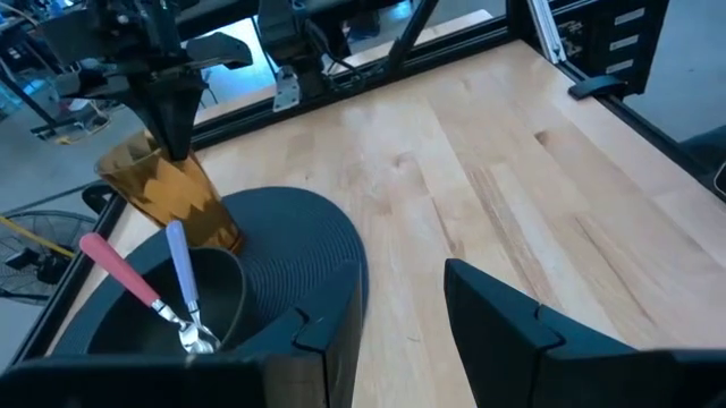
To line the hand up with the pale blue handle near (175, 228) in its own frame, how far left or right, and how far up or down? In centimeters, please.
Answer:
To center the pale blue handle near (175, 228) on the tool axis, the gripper moves 19.3 cm to the left and 8.2 cm down.
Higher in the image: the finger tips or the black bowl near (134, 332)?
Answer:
The finger tips are higher in the image.
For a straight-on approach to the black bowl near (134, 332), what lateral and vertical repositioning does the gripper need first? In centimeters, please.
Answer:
You'd go 22.3 cm to the left and 16.6 cm down.
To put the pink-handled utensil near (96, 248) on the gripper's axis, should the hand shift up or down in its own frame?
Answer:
In the tool frame, the vertical direction toward the pink-handled utensil near (96, 248) is down.
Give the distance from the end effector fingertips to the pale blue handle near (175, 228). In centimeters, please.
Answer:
The fingertips are 30.7 cm from the pale blue handle near (175, 228).
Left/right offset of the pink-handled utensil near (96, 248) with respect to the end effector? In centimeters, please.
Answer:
25.8 cm to the left.
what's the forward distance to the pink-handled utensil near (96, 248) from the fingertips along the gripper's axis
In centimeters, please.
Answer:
20.4 cm ahead.
